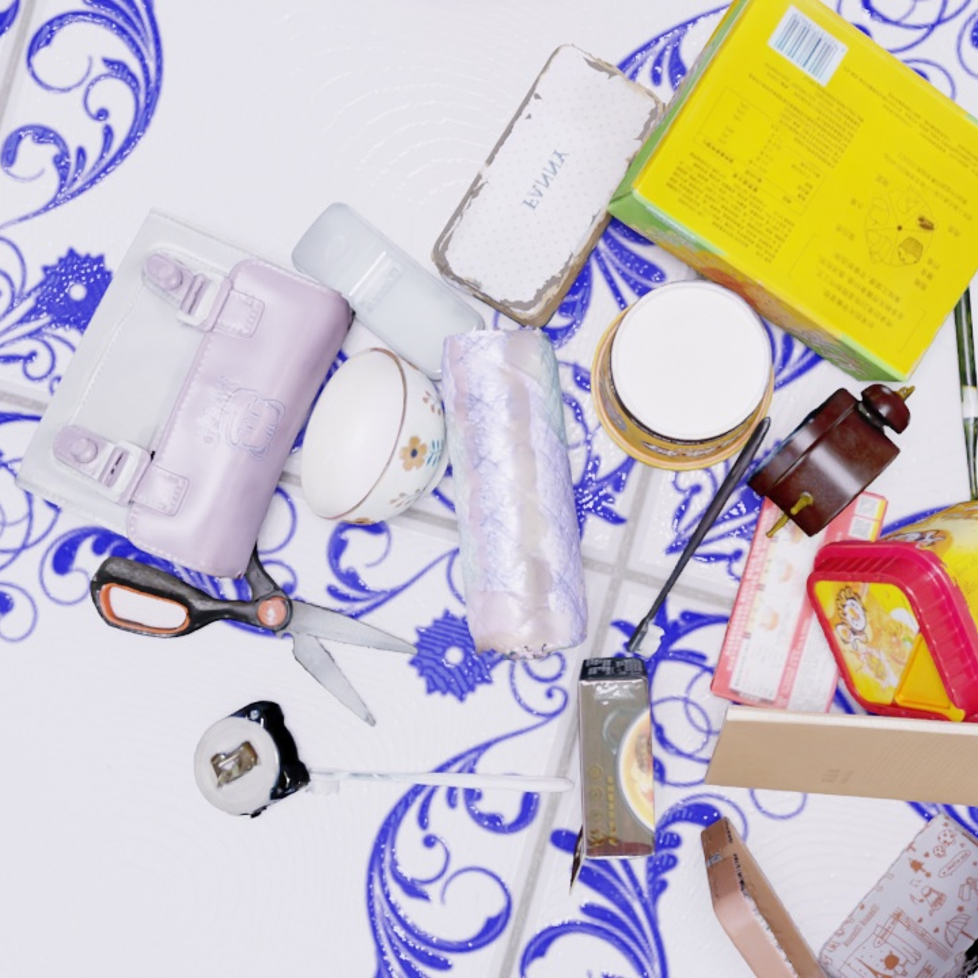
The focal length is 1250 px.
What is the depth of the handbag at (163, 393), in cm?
79.1
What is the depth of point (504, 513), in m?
0.726
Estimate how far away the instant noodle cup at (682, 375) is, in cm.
76.6
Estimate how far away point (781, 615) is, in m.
0.788
